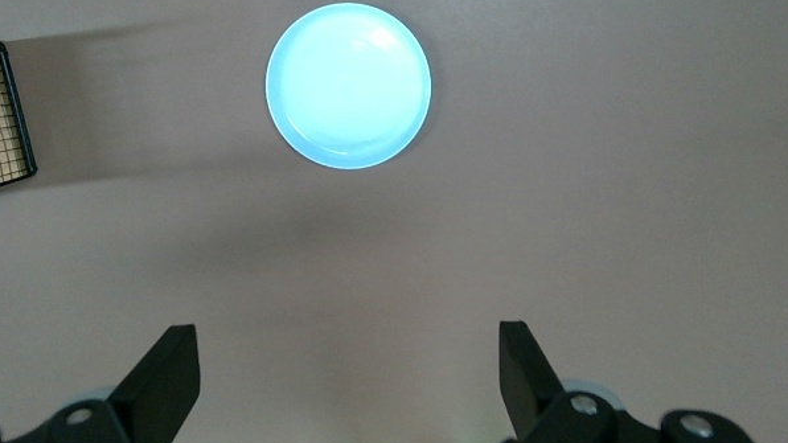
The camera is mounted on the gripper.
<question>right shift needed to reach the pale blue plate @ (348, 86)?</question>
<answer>no</answer>
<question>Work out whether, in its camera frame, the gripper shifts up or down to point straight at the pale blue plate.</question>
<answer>up</answer>
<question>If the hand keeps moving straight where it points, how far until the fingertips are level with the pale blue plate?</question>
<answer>0.437 m</answer>
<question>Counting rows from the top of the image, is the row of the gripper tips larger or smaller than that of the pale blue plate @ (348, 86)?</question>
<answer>larger</answer>
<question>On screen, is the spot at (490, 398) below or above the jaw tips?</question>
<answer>below</answer>
